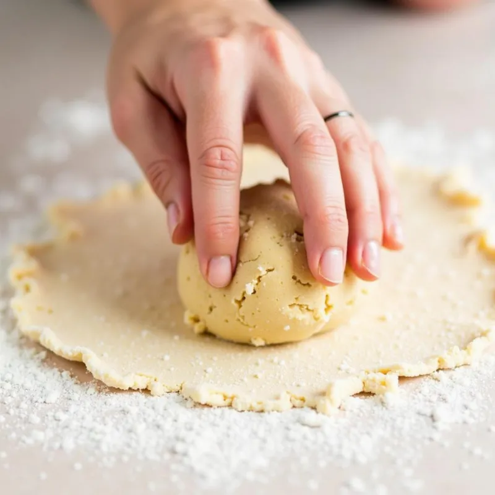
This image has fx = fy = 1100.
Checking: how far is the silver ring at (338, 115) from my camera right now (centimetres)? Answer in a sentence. The silver ring at (338, 115) appears at a camera distance of 48.8 cm.
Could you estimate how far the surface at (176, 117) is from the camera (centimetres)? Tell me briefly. The camera depth at the surface at (176, 117) is 51.6 cm.
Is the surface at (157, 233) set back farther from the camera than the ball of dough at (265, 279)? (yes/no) yes
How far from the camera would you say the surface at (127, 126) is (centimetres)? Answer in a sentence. In this image, the depth of the surface at (127, 126) is roughly 51.2 cm.
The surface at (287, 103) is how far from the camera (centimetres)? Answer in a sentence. The surface at (287, 103) has a depth from the camera of 47.2 cm.
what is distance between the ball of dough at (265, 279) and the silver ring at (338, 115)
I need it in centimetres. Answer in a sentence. The 3D distance between the ball of dough at (265, 279) and the silver ring at (338, 115) comes to 8.2 cm.
